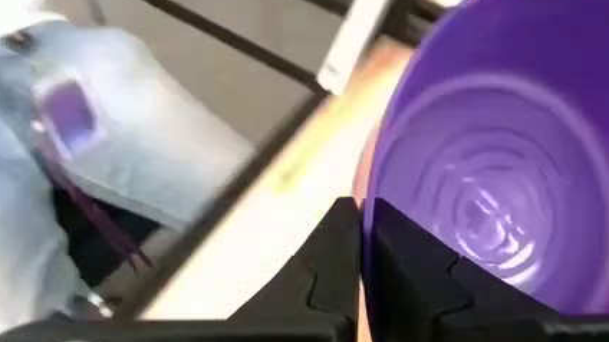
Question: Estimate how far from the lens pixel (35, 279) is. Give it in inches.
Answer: Looks like 20 inches.

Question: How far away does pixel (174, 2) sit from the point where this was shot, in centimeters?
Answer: Pixel (174, 2) sits about 183 centimeters away.

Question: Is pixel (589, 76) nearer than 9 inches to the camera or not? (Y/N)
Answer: Y

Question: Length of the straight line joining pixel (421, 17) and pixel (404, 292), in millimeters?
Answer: That's roughly 459 millimeters.

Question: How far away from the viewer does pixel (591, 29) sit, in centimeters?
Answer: 13 centimeters.

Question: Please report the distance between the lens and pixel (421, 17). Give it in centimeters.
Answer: 48 centimeters or so.

